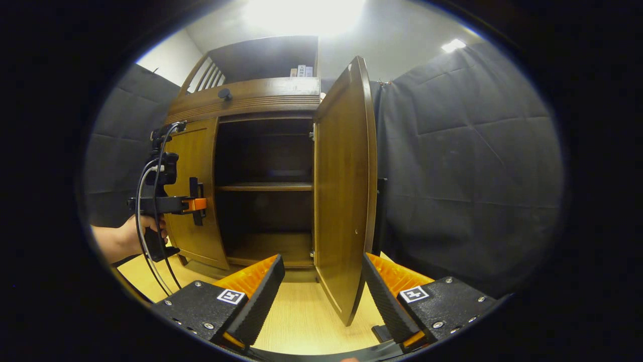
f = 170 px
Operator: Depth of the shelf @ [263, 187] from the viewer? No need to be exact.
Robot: 42 cm
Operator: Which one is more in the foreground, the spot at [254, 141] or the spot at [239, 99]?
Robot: the spot at [239, 99]
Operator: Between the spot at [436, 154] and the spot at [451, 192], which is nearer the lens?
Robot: the spot at [451, 192]
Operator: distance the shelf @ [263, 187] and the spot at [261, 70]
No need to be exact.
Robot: 85 cm
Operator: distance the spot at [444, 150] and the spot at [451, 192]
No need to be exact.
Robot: 24 cm
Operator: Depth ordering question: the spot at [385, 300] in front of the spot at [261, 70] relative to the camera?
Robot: yes
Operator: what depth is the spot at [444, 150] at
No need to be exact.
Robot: 62 cm
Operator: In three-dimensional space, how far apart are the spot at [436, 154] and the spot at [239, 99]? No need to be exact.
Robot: 90 cm
